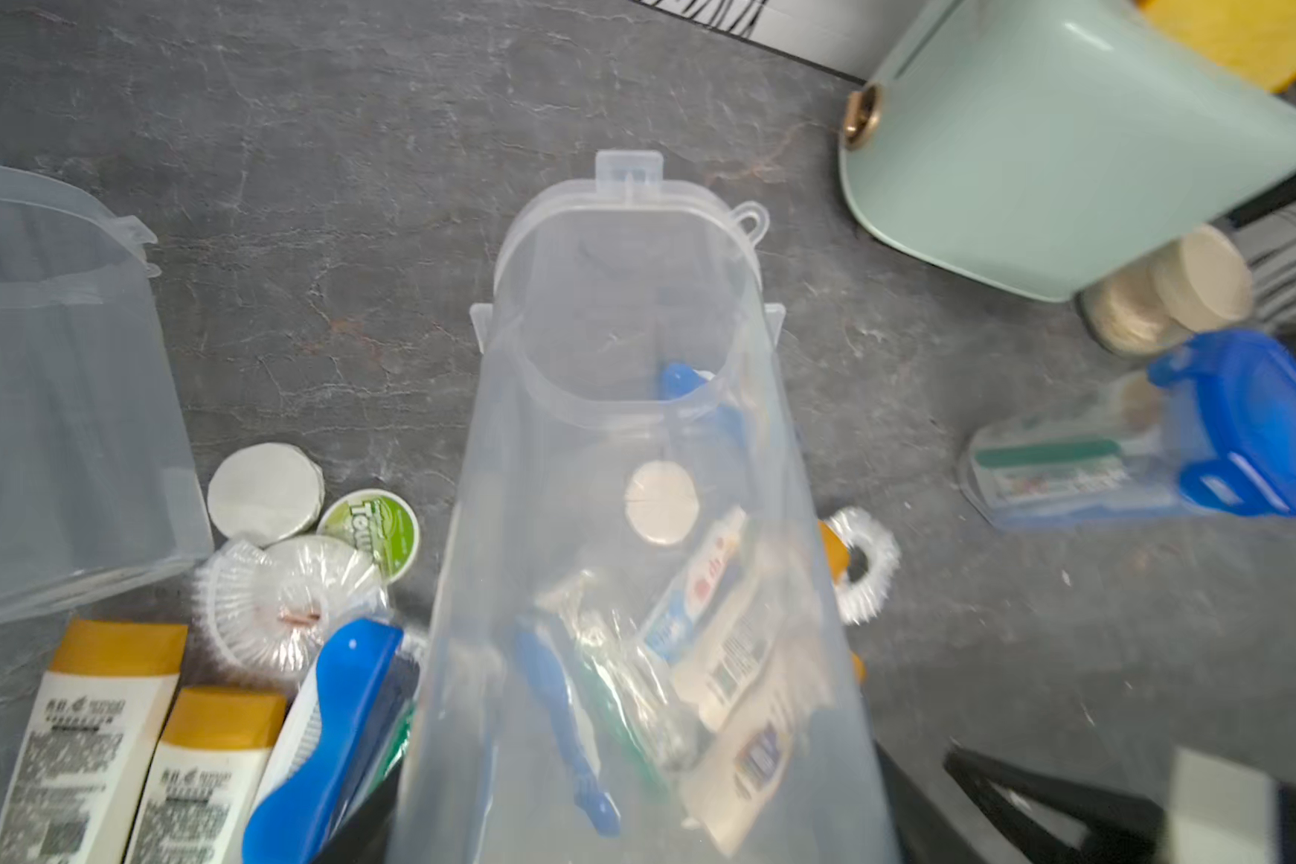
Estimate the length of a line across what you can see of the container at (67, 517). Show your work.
True size ≈ 14.7 cm
Opposite edges: (71, 187), (71, 606)
Apparent size = 606 - 187 = 419 px
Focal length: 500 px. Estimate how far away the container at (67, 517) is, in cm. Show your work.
Depth = focal length × true size / apparent size = 500 × 14.7 / 419 = 17.5 cm
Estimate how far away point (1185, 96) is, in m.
0.255
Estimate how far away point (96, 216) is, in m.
0.199
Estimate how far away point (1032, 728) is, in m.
0.333
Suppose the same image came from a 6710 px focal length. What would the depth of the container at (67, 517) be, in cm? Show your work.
Depth = focal length × true size / apparent size = 6710 × 14.7 / 419 = 235.4 cm
